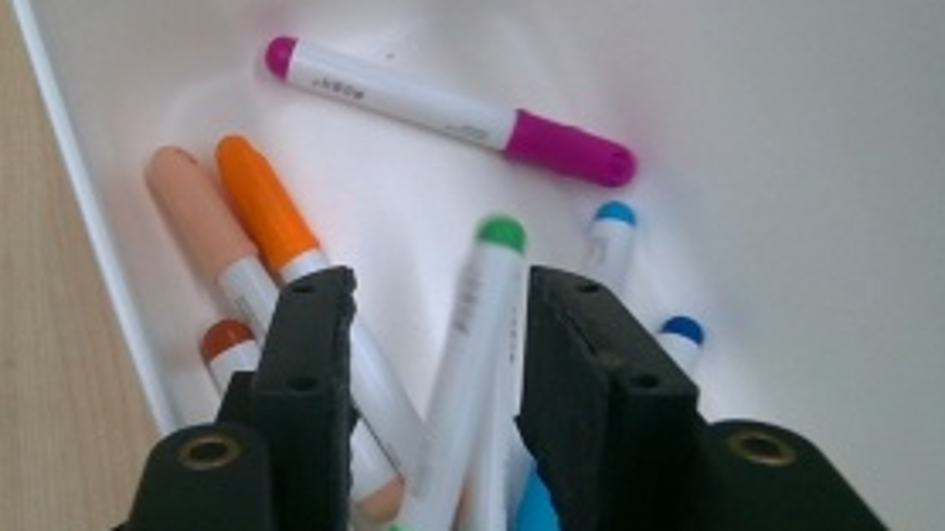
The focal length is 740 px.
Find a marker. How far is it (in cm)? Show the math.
Location: (535, 141)
Endpoints: (265, 54), (634, 171)
Size in pixels = sqrt((634 - 265)^2 + (171 - 54)^2) = 387 px
Physical size ≈ 13.6 cm
Depth = focal length * physical size / size in pixels = 740 * 13.6 / 387 = 26.0 cm
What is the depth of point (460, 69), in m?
0.278
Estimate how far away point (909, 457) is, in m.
0.204
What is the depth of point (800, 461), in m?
0.067
